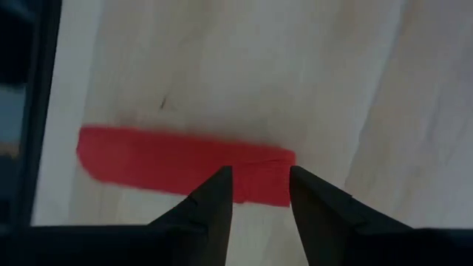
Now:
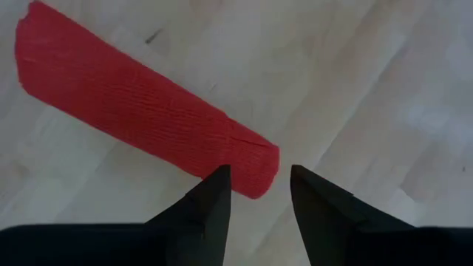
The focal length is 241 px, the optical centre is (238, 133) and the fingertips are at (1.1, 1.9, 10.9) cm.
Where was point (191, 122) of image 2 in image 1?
[208, 159]
